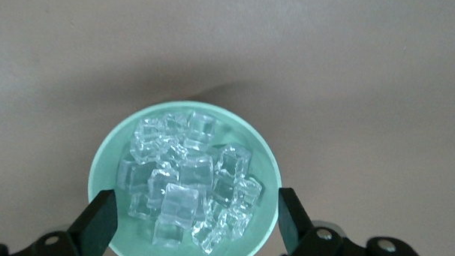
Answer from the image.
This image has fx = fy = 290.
What vertical offset, in the gripper frame, lies between the ice cube near [180, 201] and the gripper's approach axis?
0.041 m down
Is the bowl near [132, 245] on the left or right of the gripper as seen in the photo?
left
If the gripper moves 0.1 m in the direction it points, is it still short of the ice cube near [180, 201], or not?
no
Would you need to slide right to line up with the ice cube near [180, 201]?
no
Teleop check — nudging the hand 0.08 m forward, would it still be short of the bowl near [132, 245]?
no
